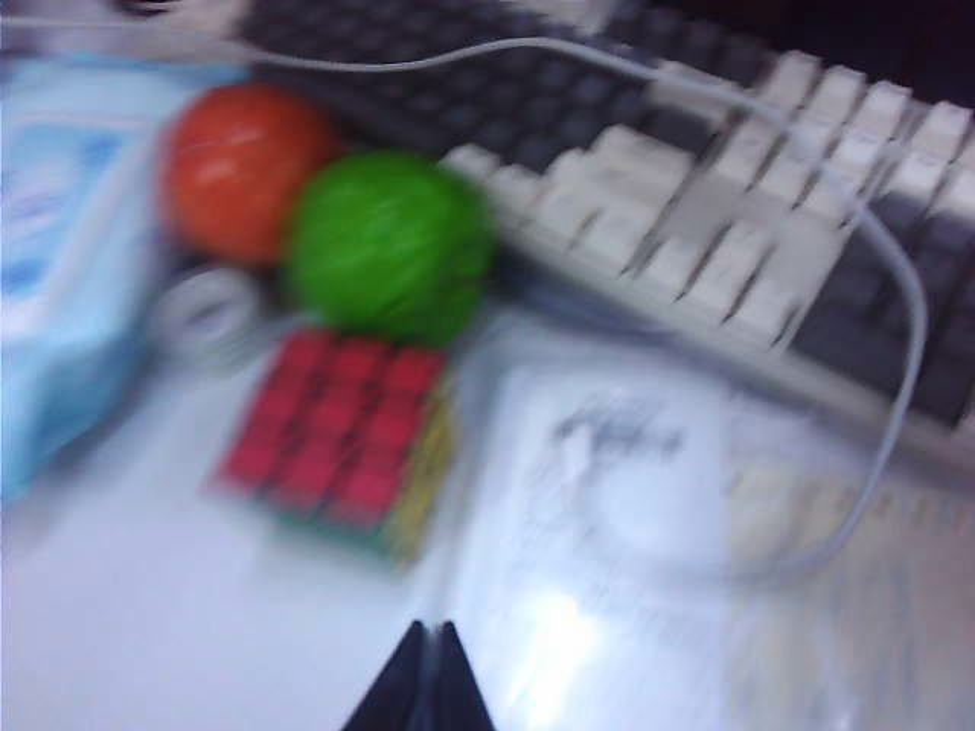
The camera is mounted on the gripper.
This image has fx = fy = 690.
Must the jaws be moved left so they line up with the keyboard located at <716, 229>? Answer in JSON.
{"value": false}
depth from camera for the keyboard located at <716, 229>
[centimetres] Answer in JSON.
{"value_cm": 27.8}
How far do I shift left or right to line up with the plastic sleeve located at <640, 504> (centimetres)? Answer in JSON. Use signs: + is right.
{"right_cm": 5.8}
